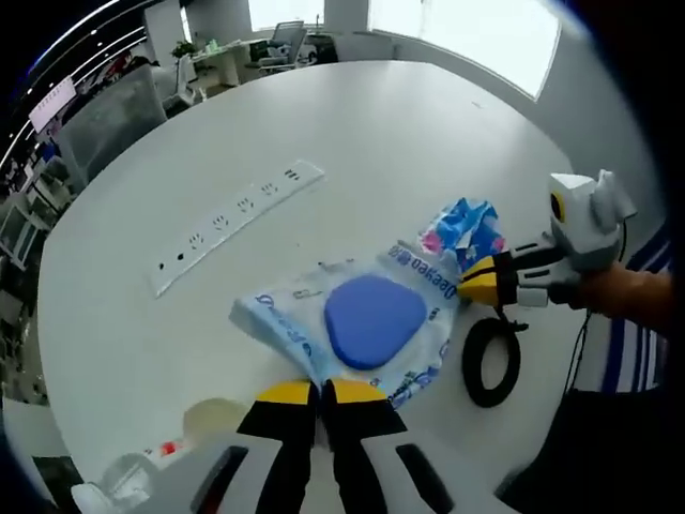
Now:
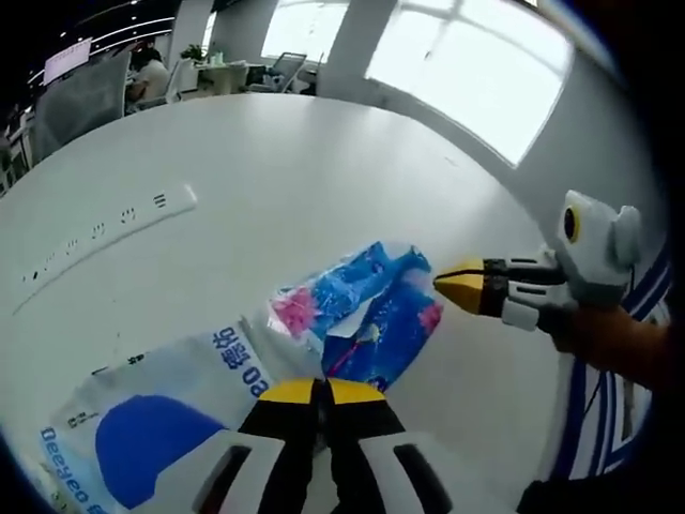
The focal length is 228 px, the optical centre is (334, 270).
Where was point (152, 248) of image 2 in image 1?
[309, 208]
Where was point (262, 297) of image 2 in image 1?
[406, 223]
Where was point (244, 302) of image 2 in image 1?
[396, 228]
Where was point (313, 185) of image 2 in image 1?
[400, 148]
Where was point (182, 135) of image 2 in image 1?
[261, 122]
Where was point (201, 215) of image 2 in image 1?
[336, 180]
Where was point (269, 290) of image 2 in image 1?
[408, 219]
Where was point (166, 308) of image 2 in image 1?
[345, 243]
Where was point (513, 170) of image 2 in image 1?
[534, 103]
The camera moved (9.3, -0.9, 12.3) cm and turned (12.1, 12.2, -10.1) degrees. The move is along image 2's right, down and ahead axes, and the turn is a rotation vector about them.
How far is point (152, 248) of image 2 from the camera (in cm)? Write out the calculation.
Match in image 1: (309, 208)
Lens distortion: too large to triangulate
Estimated depth: about 17.0 cm
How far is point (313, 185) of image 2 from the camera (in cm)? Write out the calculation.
Match in image 1: (400, 148)
Lens distortion: too large to triangulate
Estimated depth: about 27.8 cm
